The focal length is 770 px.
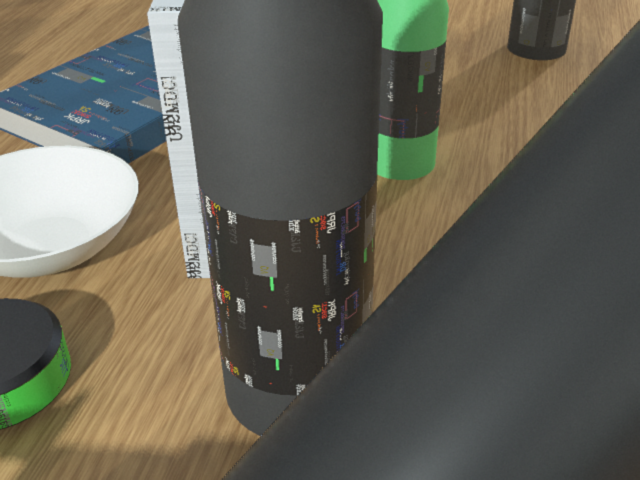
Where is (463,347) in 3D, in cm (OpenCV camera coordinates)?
(2.5, 1.9, 13.6)

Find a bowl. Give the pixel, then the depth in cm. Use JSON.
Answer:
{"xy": [60, 207], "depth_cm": 61.8}

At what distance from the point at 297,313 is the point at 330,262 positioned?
0.033 metres

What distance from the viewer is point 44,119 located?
0.691 m

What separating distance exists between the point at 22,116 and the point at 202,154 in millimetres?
419

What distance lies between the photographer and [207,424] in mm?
449

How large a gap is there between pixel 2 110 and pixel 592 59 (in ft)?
1.995

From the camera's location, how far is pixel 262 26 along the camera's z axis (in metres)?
0.295

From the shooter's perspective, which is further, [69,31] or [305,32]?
[69,31]

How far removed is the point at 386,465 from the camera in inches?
5.18

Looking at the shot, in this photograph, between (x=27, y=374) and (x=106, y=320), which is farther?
(x=106, y=320)

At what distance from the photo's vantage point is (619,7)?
962 millimetres

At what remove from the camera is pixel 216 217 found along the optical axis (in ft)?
1.182

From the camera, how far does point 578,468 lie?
129 millimetres

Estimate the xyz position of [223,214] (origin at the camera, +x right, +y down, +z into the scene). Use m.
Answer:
(-0.044, -0.012, 0.354)

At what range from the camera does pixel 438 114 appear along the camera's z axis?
2.085 ft

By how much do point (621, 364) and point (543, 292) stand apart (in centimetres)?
1.7
